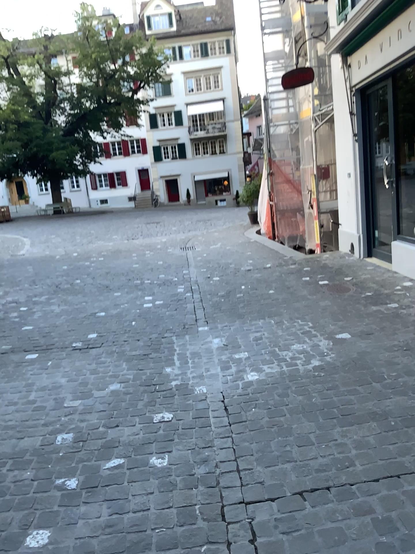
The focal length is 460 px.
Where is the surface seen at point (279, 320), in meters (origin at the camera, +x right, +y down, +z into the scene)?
(0.68, 0.46, 4.29)

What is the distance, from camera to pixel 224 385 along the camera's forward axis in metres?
3.10

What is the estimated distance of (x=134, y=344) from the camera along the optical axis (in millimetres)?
4062

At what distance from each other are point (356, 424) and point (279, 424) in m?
0.41

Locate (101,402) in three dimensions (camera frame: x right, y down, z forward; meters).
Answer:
(-0.68, 0.86, 2.99)

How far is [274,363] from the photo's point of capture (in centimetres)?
334

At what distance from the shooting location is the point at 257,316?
14.8ft

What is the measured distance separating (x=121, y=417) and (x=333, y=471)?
1.29 m

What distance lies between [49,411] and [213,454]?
3.98 feet

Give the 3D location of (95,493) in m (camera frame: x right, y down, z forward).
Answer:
(-0.51, 1.01, 2.09)

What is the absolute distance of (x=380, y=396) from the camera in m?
2.65

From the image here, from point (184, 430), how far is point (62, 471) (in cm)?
66

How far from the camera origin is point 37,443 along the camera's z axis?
256cm

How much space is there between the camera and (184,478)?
215cm

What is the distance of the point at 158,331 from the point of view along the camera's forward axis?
4371 mm

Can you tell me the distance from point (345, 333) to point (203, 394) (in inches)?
54.3

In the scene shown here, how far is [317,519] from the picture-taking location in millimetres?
1777
